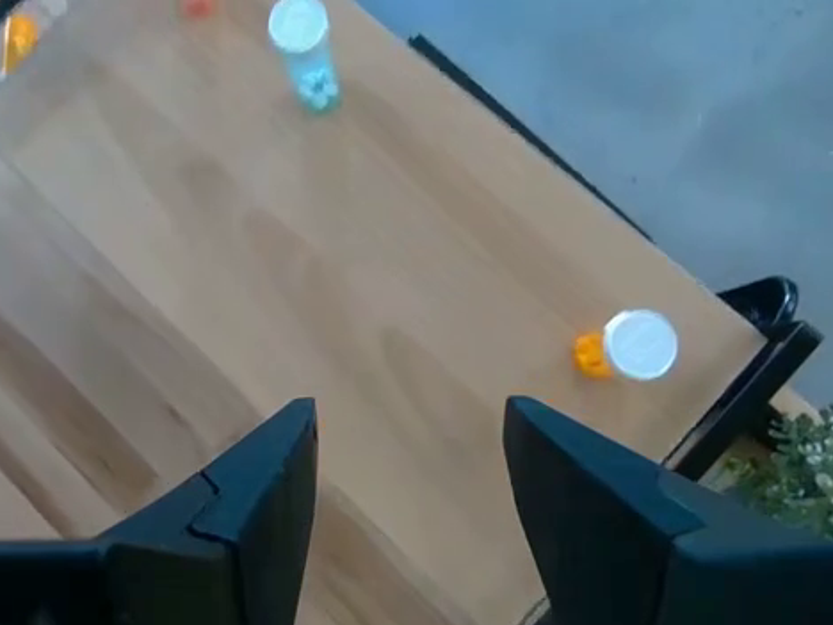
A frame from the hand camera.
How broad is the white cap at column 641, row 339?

Roughly 0.030 metres.

